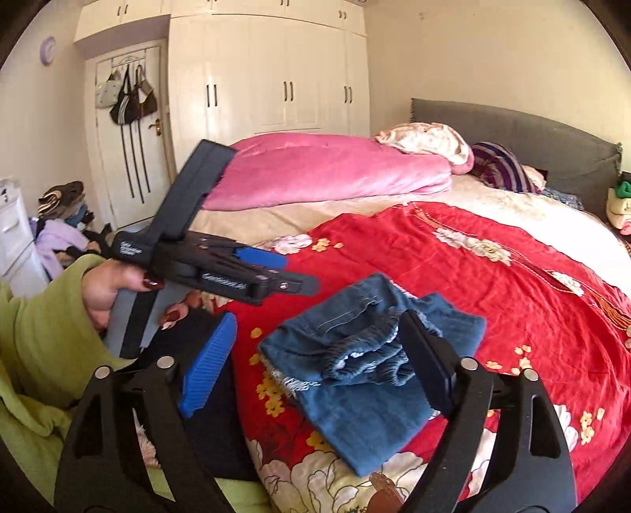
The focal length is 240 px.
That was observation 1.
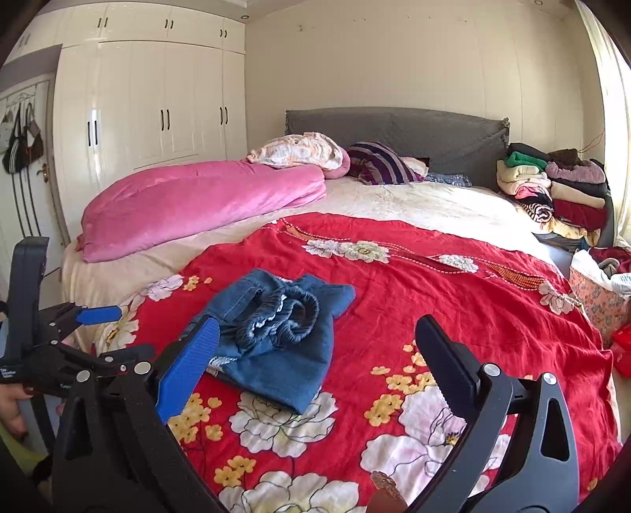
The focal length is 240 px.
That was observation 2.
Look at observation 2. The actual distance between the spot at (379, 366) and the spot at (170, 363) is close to 0.27 metres.
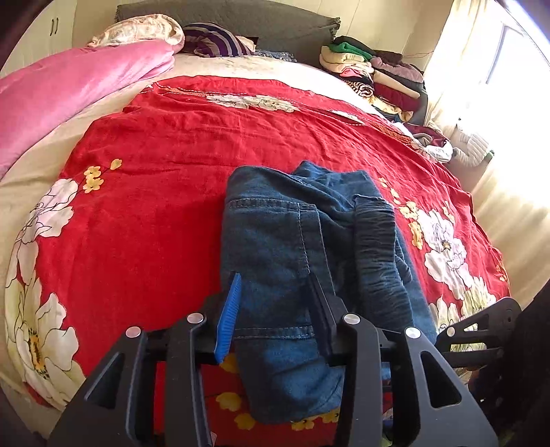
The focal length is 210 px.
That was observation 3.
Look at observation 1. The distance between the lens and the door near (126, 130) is 1.79 metres.
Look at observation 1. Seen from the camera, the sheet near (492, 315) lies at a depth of 0.29 metres.
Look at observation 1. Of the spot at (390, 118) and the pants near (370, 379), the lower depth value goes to the pants near (370, 379).
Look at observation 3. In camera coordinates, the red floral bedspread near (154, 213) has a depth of 0.17 metres.
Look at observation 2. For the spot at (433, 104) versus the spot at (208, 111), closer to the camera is the spot at (433, 104).
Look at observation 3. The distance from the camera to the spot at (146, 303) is 0.13 metres.
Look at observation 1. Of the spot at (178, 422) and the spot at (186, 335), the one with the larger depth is the spot at (186, 335).
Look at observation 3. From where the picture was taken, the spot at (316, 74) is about 1.07 metres away.
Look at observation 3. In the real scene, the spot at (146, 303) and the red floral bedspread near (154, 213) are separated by 0.08 metres, point to point.
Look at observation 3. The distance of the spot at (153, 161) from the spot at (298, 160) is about 0.19 metres.
